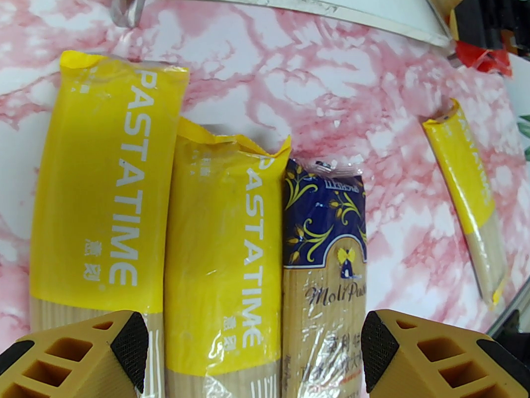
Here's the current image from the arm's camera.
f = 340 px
claw tip to the dark blue spaghetti pack at x=326, y=227 distance: 0.139 m.
gripper tip distance to the yellow-sleeved spaghetti pack at x=223, y=246: 0.098 m.
